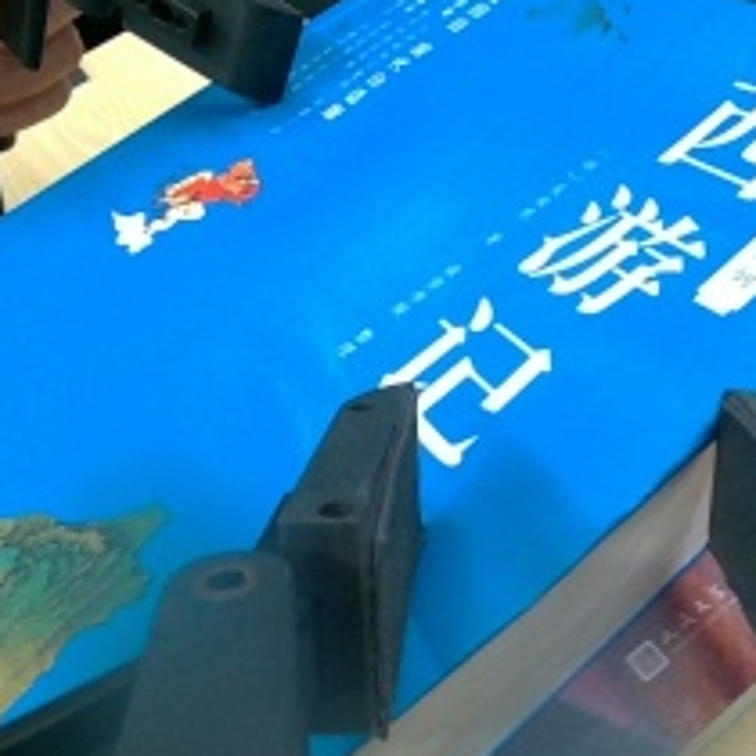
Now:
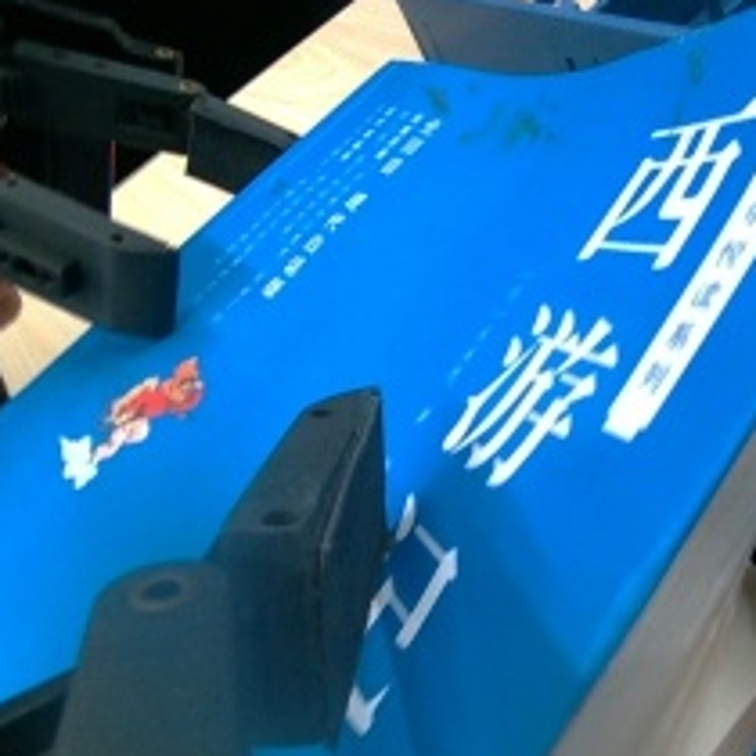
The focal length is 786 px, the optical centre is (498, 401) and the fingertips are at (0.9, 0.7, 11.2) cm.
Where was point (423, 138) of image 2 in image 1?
[489, 5]
